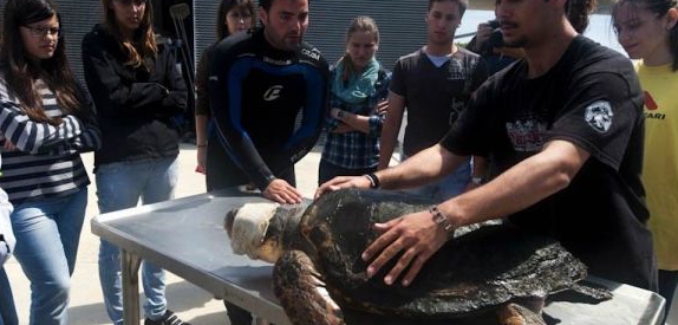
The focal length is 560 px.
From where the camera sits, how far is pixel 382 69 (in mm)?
4308

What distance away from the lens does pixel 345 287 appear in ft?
5.08

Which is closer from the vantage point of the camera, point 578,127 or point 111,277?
point 578,127

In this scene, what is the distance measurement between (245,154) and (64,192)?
2.82 feet

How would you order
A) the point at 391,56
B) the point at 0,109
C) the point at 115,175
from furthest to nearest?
the point at 391,56
the point at 115,175
the point at 0,109

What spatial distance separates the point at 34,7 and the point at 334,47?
7.94 m

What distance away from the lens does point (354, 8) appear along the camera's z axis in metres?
10.2

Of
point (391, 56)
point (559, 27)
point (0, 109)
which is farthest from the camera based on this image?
point (391, 56)

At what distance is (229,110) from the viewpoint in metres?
2.84

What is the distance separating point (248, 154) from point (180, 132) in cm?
84

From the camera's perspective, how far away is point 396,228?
149cm

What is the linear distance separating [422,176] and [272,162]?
3.82 ft

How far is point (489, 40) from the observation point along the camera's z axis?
12.3ft

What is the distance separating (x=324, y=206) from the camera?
179cm

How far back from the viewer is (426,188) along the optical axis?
3.64 m

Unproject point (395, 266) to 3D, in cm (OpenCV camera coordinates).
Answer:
(15, 28, 151)

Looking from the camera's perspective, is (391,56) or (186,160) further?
(391,56)

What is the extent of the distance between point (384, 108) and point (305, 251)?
2.56 meters

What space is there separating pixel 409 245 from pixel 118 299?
225 cm

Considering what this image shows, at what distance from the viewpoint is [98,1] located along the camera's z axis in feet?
30.6

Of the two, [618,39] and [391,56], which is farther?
[391,56]

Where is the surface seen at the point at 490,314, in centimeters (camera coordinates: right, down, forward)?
(41, 41, 152)

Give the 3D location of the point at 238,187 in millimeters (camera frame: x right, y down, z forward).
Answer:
(-556, 137, 3065)
